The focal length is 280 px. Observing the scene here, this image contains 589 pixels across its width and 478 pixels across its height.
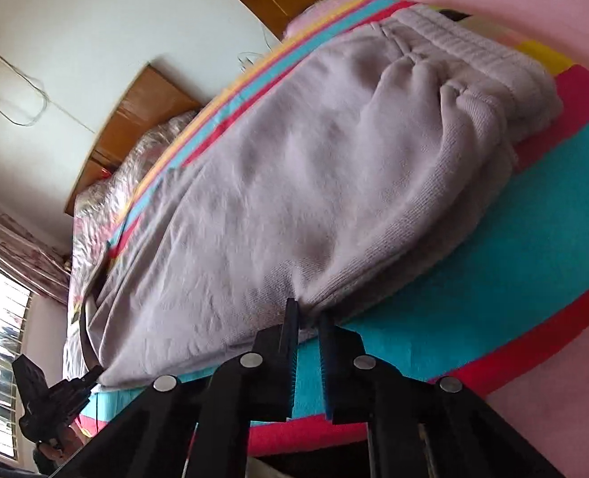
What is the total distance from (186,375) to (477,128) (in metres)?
0.25

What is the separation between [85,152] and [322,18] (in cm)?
198.0

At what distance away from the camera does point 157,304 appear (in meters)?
0.24

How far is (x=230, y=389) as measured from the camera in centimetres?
6.4

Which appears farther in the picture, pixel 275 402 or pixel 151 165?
pixel 151 165

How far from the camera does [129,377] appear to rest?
234mm

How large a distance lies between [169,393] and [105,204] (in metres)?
1.93

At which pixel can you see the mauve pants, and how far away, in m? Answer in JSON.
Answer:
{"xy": [307, 178], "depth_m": 0.161}

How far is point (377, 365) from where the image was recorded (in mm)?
72

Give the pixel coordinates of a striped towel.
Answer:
[553,213]

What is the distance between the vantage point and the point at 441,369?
0.305ft

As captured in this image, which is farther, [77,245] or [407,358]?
[77,245]

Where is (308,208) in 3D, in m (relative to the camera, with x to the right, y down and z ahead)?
(0.008, -0.017, 0.152)

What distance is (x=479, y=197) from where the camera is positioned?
0.10 m

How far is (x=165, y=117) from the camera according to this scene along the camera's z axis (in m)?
1.49

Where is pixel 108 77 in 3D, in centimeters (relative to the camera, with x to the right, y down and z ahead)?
(-116.9, -100.4, 121.0)

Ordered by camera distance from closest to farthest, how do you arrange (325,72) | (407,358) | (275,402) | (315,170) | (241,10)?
1. (275,402)
2. (407,358)
3. (315,170)
4. (325,72)
5. (241,10)

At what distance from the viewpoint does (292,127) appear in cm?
19.1

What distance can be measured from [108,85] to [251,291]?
6.158 feet

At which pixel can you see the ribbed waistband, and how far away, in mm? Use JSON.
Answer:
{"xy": [477, 57], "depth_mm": 120}
